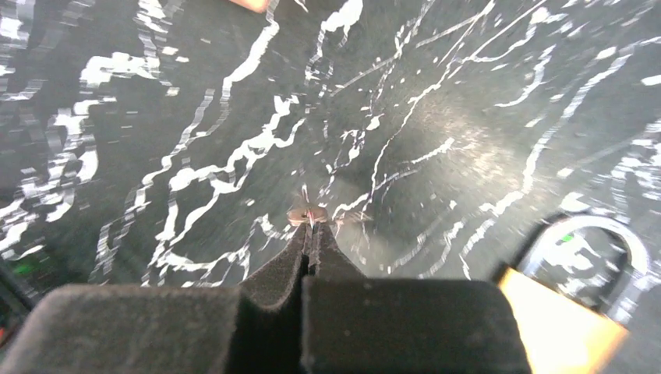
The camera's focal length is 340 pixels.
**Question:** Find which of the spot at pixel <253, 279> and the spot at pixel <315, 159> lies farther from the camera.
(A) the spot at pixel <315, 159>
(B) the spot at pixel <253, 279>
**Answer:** (A)

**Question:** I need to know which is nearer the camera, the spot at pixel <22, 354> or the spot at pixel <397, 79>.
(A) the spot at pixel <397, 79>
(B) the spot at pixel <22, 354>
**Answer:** (B)

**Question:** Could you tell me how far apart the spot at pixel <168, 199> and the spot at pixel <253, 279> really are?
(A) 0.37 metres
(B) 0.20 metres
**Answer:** (B)

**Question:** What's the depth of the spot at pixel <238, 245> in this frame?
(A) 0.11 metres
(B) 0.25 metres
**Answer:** (B)

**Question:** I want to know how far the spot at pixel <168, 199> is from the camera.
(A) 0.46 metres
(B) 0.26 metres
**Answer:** (B)

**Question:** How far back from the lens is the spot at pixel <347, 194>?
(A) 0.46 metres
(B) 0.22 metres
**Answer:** (B)

